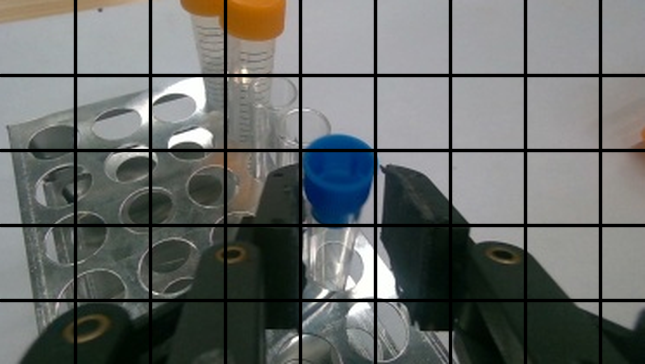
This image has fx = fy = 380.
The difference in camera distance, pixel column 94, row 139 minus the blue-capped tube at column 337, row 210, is 4.2 centimeters.
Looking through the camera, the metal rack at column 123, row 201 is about 12.7 centimeters away.
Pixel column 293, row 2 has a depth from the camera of 37.3 centimeters.
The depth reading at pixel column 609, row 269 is 22.2 centimeters.
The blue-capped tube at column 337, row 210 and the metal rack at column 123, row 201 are 7.7 centimeters apart.
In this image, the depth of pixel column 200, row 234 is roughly 12.4 centimeters.
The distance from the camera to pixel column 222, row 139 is 15.1 centimeters.
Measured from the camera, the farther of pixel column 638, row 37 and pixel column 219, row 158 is pixel column 638, row 37.
